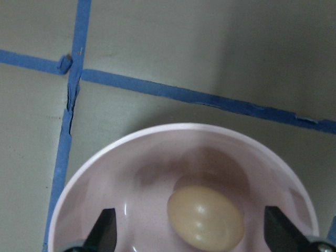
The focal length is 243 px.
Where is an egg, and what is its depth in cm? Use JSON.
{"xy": [205, 217], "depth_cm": 16.9}
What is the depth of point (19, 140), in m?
0.197
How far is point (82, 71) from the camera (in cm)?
18.7
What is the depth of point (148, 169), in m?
0.188
